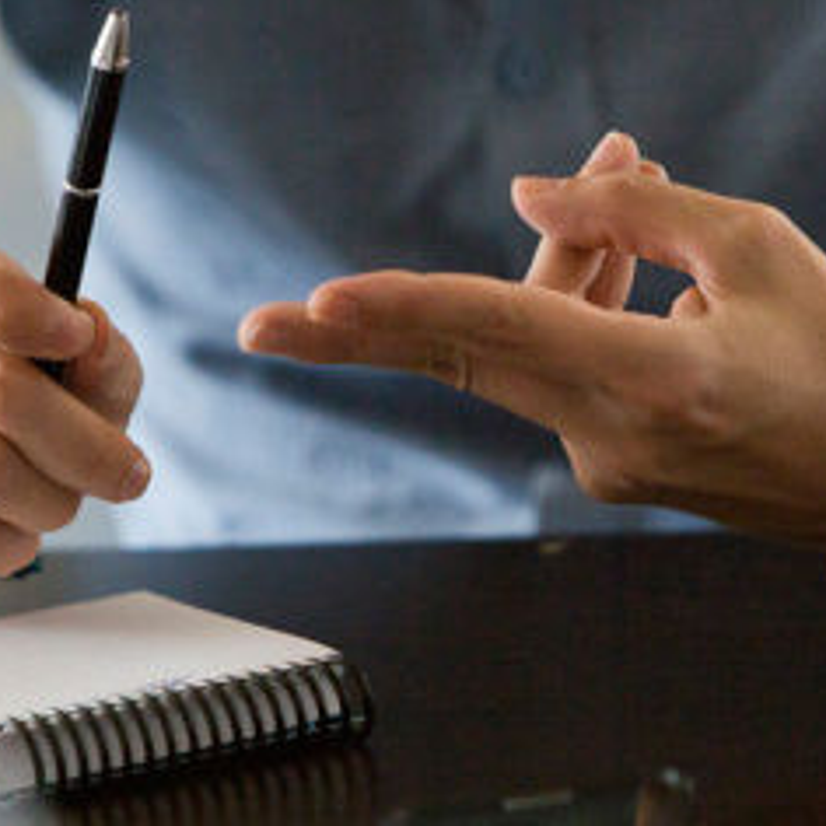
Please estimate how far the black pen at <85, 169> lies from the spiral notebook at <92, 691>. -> Straight line: 116 mm.
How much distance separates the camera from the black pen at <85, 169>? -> Maybe 566 mm.
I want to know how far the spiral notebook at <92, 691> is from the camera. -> Around 538 mm.
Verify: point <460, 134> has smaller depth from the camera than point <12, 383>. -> No.
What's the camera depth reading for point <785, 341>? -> Its depth is about 578 mm.
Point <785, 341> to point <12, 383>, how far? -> Best guess: 175 mm.
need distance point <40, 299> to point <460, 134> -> Around 290 mm.
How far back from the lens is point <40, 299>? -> About 558 mm from the camera.
